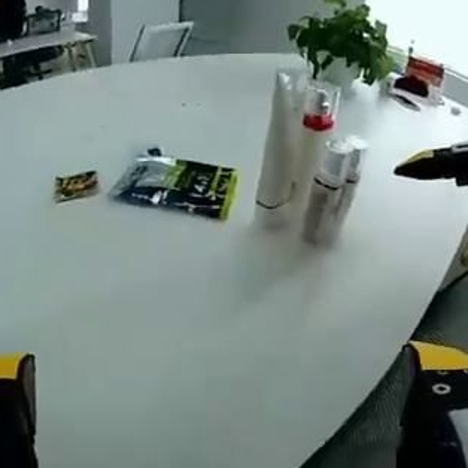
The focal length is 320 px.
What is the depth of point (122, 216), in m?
0.38
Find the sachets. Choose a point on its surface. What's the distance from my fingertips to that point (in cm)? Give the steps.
Where the fingertips would meet: pixel (206, 329), depth ≈ 12.4 cm
Sachets: pixel (176, 185), depth ≈ 43.0 cm
Forward = object depth - fingertip depth = 43.0 - 12.4 = 30.6 cm
Right of the fingertips ≈ -4.7 cm
Down from the fingertips ≈ -8.1 cm
Straight-line distance = √(forward² + right² + down²) = √(30.6² + (-4.7)² + (-8.1)²) = 32.0 cm
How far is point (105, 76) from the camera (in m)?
0.93
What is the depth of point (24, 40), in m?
2.30
